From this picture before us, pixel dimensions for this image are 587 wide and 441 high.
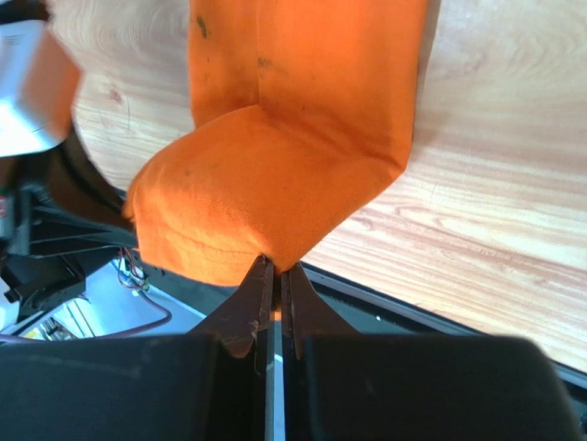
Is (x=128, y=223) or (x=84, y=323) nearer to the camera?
(x=128, y=223)

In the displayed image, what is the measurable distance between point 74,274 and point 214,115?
305 millimetres

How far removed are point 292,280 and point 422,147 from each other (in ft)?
0.436

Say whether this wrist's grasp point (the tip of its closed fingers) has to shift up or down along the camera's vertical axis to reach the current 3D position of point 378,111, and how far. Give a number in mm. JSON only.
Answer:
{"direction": "up", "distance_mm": 74}

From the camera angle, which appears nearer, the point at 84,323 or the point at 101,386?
the point at 101,386

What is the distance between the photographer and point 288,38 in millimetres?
217

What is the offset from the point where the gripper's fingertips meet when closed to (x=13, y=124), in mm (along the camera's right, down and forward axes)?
(-92, -50, -17)

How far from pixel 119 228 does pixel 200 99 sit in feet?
0.331

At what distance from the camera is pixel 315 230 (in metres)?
0.154

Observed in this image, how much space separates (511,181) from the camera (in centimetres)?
19.7

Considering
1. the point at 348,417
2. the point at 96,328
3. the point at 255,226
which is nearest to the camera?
the point at 348,417

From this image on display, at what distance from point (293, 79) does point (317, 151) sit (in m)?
0.048

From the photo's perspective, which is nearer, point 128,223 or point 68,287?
point 128,223

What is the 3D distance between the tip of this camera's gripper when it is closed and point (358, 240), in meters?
0.138

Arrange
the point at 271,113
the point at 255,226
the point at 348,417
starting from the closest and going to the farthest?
1. the point at 348,417
2. the point at 255,226
3. the point at 271,113

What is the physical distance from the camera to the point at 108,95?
1.198ft

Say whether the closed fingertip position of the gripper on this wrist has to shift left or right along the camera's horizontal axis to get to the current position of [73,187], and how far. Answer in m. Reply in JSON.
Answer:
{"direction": "left", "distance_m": 0.114}

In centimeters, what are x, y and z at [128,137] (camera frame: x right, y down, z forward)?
(-16.3, -8.2, 38.3)

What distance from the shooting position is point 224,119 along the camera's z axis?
227 millimetres

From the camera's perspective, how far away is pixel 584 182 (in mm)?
179

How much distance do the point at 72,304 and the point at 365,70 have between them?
89.0 cm

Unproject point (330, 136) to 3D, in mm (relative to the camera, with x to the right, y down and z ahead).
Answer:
(21, -48, 225)

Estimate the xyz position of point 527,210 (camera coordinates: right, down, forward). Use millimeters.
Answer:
(117, -5, 200)

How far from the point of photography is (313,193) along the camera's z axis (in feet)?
0.560

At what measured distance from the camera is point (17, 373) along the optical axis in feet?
0.106

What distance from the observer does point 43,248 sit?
9.49 inches
